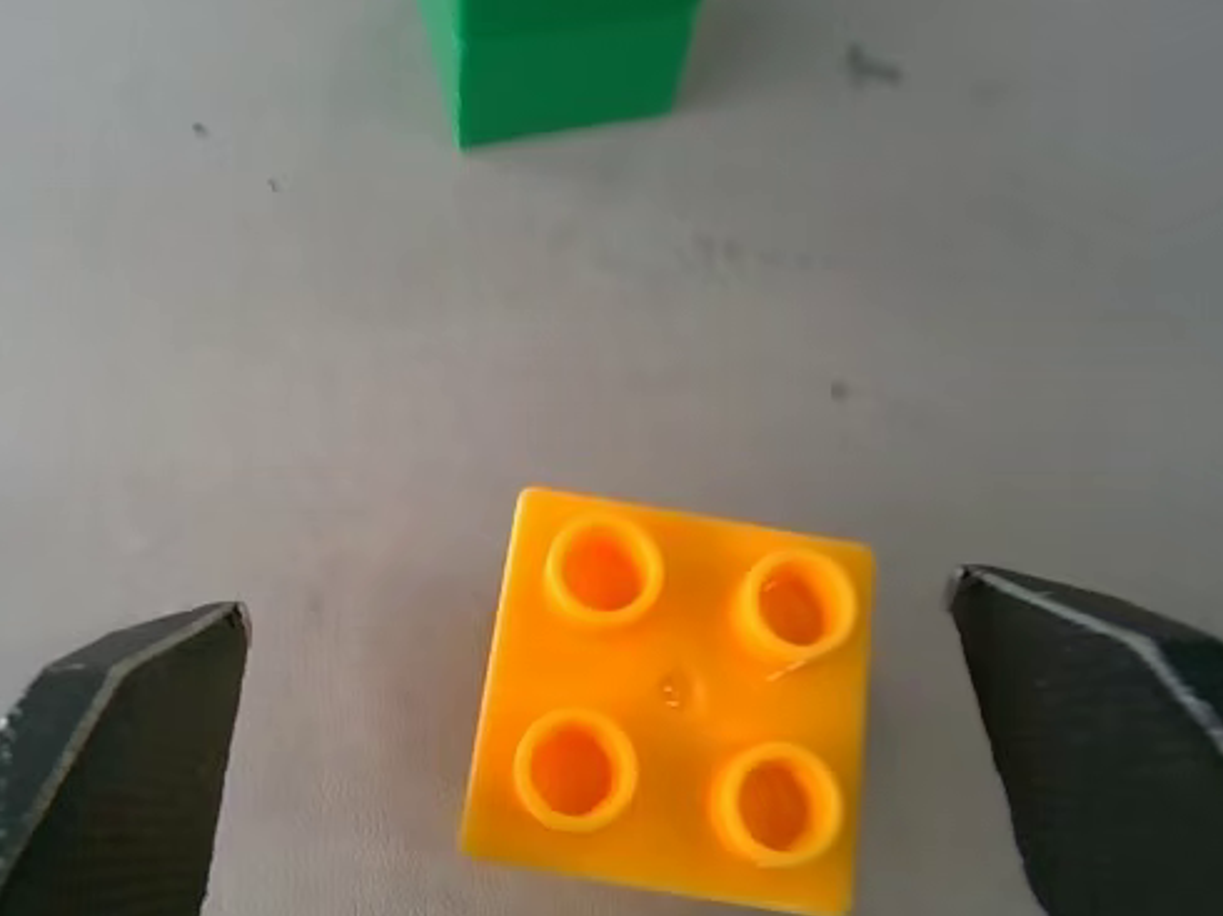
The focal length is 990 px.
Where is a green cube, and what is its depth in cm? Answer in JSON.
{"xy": [537, 48], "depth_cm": 13.1}
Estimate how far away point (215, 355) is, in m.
0.13
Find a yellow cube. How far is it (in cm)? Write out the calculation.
Pixel: (670, 745)
Edges: (490, 670), (861, 734)
Size in the image = √((861 − 490)² + (734 − 670)²) = 376 px
Real size ≈ 3.6 cm
Depth = focal length × real size / size in the image = 990 × 3.6 / 376 = 9.5 cm
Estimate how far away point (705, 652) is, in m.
0.10
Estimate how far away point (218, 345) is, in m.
0.13
